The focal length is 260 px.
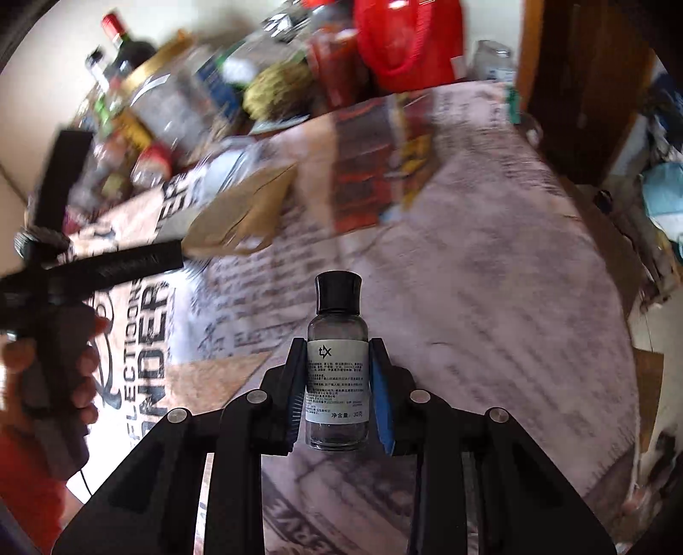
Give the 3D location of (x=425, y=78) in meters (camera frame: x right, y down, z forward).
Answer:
(0.093, -0.207, 0.195)

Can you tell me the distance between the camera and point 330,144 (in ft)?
0.77

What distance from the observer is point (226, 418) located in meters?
0.07

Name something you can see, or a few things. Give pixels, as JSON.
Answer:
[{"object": "small clear bottle", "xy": [337, 376]}]

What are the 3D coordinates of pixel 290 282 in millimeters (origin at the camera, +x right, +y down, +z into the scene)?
(-30, -1, 184)

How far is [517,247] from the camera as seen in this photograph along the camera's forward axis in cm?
15.4

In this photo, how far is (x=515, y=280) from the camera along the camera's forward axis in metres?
0.15

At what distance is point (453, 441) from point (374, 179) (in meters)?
0.20

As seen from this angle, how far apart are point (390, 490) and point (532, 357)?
0.12m

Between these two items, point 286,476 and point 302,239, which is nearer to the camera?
point 286,476

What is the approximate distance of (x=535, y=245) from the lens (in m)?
0.15

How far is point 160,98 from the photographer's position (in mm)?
198

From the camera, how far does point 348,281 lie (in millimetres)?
127

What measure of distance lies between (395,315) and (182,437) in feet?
0.44

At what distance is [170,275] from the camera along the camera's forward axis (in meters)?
0.22

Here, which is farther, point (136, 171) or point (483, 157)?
point (136, 171)

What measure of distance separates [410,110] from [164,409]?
0.37 m
